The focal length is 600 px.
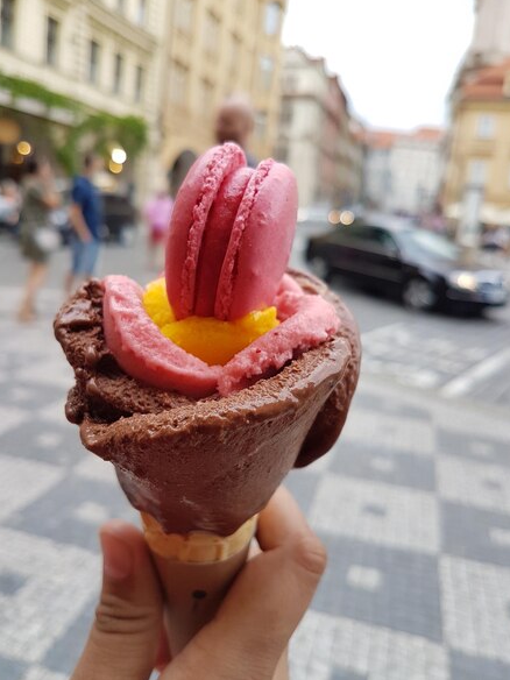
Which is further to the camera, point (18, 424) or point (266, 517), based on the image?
point (18, 424)

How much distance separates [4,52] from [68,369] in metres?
4.03

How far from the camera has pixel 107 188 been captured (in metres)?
17.5

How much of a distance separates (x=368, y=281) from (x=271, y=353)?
9.12 m

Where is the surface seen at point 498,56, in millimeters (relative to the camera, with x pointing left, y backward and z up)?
(-16148, -39637, 18767)

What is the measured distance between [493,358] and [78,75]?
24.6 ft

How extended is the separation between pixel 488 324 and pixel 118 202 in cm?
967

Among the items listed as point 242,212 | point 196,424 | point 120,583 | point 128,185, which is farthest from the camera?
point 128,185

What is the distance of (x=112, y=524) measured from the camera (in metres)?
1.21

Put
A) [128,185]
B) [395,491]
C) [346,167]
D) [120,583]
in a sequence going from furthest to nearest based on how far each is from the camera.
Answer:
[346,167]
[128,185]
[395,491]
[120,583]

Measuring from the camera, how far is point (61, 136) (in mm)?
14676

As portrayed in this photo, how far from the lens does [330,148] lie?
48374mm

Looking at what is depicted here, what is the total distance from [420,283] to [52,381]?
6.20 m

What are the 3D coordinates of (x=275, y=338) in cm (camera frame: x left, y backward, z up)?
(-3, -94, 0)

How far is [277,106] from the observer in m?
11.2

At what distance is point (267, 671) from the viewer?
40.9 inches

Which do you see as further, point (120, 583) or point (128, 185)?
point (128, 185)

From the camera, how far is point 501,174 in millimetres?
36196

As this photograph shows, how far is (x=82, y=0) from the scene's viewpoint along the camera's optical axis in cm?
657

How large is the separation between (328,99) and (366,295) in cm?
2763

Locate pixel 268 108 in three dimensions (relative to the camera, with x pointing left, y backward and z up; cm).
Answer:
(-22, -989, 382)

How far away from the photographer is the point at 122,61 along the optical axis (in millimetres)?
9799

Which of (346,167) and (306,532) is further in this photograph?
(346,167)
